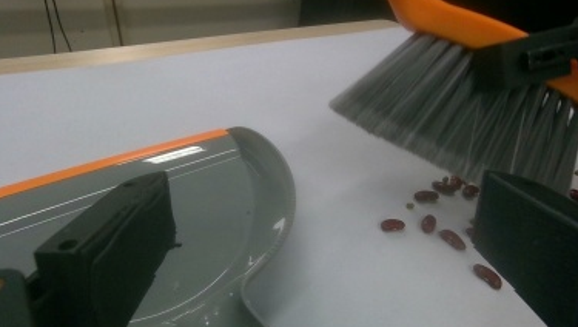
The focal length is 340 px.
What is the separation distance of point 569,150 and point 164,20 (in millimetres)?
1510

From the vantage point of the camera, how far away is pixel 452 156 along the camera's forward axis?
0.577 feet

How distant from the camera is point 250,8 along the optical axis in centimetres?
157.6

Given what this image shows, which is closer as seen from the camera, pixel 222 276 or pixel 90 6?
pixel 222 276

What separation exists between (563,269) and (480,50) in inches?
5.20

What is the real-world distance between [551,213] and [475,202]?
0.191 meters

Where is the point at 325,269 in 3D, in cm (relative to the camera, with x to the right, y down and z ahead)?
(2.0, 5.8, 18.4)

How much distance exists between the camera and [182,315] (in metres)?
0.155

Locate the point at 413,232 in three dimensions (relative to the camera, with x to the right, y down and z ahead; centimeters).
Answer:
(8.0, 4.4, 21.3)

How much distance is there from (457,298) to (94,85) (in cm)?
33.7

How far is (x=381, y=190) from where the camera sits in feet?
0.792

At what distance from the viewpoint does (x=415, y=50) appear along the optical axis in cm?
17.4

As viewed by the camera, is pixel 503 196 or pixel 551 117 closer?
pixel 503 196

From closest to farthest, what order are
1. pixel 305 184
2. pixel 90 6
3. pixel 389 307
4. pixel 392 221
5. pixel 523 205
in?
pixel 523 205, pixel 389 307, pixel 392 221, pixel 305 184, pixel 90 6

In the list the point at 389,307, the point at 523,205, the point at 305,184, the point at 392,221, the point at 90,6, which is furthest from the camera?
the point at 90,6

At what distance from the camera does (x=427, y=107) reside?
174mm

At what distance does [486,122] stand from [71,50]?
1.418 m

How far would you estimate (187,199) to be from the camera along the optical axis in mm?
210

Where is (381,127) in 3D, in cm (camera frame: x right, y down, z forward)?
(5.0, -1.9, 17.9)

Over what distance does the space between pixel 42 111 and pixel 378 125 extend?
0.264m

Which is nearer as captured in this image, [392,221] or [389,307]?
[389,307]

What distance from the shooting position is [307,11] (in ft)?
5.073

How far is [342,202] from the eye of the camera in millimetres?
227
